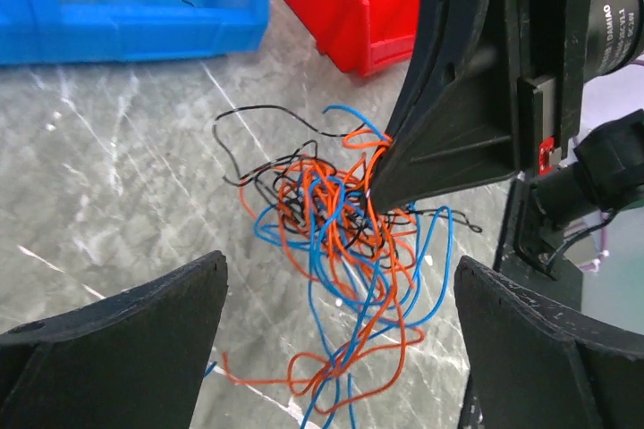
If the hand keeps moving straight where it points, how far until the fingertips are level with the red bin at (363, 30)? 29 cm.
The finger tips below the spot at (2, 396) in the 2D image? No.
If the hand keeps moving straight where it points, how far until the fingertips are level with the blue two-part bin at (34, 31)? 14 cm.
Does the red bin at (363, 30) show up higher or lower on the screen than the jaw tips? Higher.
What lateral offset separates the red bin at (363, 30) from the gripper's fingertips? Right: 1 cm.
